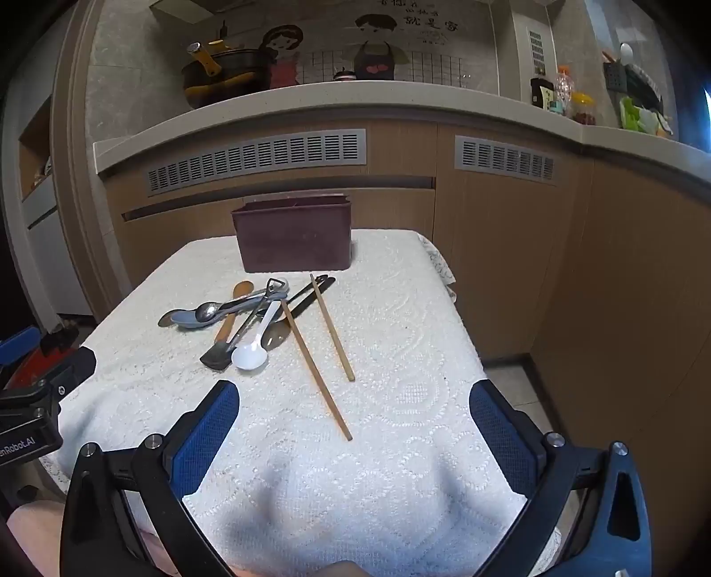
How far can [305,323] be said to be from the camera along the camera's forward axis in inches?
12.32

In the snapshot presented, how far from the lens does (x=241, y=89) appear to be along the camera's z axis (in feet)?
1.928

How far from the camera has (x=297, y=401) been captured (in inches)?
8.62

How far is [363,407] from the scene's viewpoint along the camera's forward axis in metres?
0.214

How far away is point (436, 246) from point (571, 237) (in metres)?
0.405

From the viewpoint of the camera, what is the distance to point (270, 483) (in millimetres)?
154

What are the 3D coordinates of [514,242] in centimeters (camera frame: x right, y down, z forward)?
(41.0, -15.1, 59.9)

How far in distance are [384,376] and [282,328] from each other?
130 millimetres

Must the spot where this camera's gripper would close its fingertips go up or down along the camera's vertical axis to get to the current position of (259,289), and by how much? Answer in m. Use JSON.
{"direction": "up", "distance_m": 0.054}

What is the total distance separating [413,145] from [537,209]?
35.5 cm

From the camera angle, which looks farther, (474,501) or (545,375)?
(545,375)

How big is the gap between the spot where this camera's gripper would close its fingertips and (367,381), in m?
0.114

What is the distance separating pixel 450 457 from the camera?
168mm

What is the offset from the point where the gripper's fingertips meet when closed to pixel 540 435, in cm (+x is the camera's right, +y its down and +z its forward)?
(5.8, 0.6, -6.5)

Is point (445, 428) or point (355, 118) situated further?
point (355, 118)

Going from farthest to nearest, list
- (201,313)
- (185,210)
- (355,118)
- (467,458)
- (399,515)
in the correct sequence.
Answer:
(185,210)
(355,118)
(201,313)
(467,458)
(399,515)

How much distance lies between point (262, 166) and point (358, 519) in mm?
630

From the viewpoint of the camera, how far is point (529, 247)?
603 mm

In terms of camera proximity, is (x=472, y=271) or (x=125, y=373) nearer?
(x=125, y=373)

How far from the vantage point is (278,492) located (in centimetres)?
14.8

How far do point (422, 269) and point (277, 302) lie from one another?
22.8 cm

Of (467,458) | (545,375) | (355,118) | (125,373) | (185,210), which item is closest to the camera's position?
(467,458)

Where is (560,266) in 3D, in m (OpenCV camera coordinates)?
(0.597, -0.102, 0.621)

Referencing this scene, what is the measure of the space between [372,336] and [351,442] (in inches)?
5.02

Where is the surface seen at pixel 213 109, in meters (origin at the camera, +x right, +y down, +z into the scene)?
(-0.309, -0.422, 0.431)

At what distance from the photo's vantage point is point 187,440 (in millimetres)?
67

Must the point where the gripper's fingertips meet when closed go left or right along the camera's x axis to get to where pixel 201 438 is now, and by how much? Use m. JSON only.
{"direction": "left", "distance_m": 0.053}
